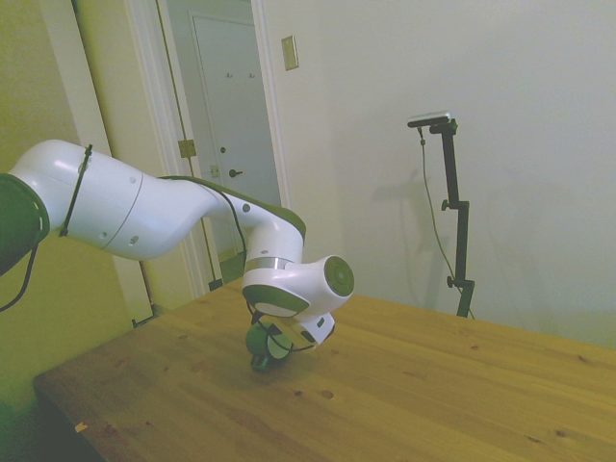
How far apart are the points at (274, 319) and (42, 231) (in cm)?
48.3
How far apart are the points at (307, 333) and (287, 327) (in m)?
0.076
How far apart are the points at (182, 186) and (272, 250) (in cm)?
17.5
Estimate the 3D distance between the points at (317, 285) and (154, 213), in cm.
26.2
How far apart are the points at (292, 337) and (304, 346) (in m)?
0.032
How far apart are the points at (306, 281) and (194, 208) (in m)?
0.202
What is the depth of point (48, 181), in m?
0.392
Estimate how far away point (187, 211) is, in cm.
49.6
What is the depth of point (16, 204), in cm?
34.5
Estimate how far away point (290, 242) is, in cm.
62.7
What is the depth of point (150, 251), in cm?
46.9
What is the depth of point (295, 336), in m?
0.773
